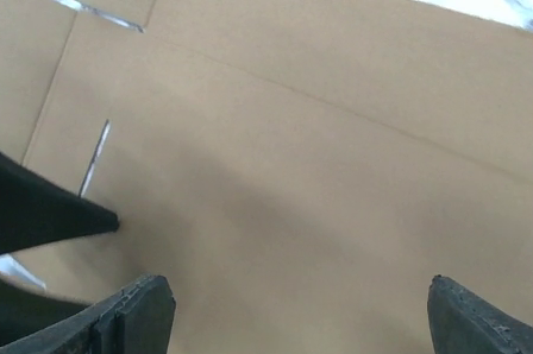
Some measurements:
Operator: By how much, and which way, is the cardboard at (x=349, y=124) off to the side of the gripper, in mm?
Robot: right: 22 mm
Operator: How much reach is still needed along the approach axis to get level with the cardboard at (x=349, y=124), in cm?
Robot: 12.3 cm
